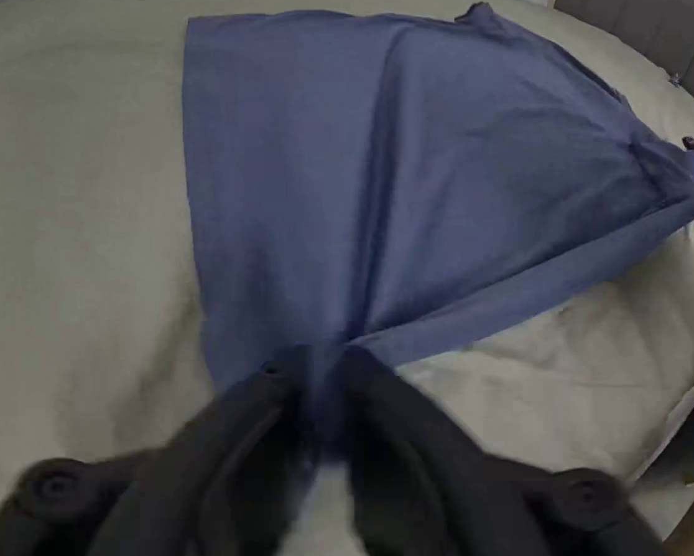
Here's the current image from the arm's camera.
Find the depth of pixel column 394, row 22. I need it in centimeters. 37.1cm
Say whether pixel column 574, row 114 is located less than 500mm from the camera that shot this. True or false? True
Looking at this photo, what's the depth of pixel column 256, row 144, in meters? 0.227m
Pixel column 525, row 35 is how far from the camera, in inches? 17.7in
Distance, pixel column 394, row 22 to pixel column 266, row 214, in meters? 0.353m
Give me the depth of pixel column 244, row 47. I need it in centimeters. 29.5cm
